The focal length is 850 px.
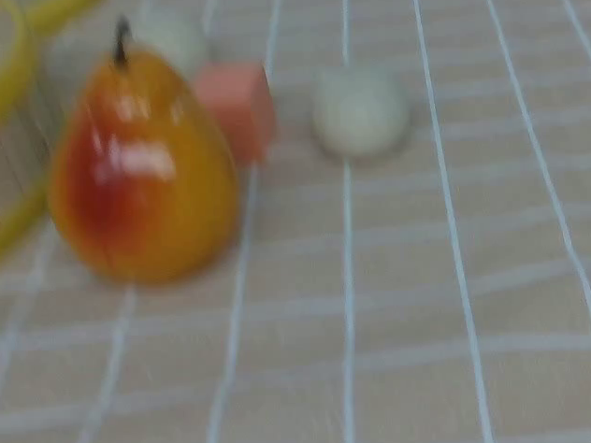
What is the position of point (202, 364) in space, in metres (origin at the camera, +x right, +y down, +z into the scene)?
(-0.037, 0.058, 0.348)

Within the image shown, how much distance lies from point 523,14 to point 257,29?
0.18 metres

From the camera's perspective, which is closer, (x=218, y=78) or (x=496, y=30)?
(x=218, y=78)

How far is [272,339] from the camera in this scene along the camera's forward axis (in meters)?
0.35

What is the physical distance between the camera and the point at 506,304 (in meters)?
0.34

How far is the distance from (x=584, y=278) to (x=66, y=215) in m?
0.22

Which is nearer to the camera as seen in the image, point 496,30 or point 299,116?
point 299,116

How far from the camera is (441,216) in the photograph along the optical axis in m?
0.39

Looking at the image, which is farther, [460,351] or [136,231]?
[136,231]

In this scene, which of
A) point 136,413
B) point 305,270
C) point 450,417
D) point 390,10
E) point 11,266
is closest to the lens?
point 450,417

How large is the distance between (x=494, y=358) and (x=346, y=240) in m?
0.10

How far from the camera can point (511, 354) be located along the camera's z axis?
316 millimetres

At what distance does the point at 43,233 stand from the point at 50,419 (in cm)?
12.3

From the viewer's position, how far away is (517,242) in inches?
14.40

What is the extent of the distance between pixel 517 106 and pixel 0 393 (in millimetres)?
288

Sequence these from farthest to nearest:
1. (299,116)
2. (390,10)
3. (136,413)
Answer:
(390,10) > (299,116) > (136,413)

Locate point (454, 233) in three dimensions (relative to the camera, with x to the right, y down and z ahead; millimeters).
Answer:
(72, 5, 379)

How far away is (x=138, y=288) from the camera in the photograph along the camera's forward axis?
0.39m

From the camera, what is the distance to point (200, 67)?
515 millimetres

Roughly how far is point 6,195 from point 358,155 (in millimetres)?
171

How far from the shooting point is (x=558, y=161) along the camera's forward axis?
407mm

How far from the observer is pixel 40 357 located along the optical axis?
1.213 feet

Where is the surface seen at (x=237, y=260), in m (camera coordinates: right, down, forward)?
(-0.027, 0.018, 0.394)
